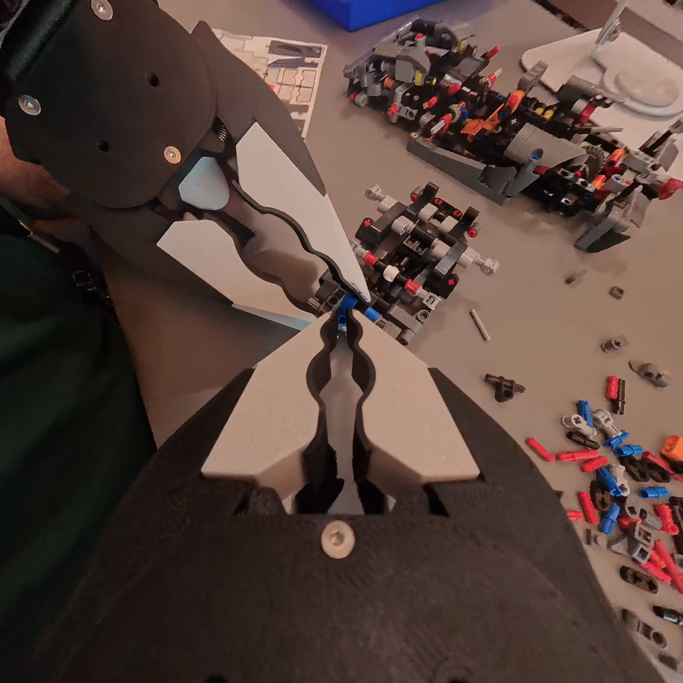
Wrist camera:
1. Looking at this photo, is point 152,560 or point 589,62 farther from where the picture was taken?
point 589,62
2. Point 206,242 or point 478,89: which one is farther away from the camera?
point 478,89
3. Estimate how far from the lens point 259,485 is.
2.5 in
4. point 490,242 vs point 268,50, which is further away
point 268,50
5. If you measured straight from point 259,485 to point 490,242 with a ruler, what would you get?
9.4 in
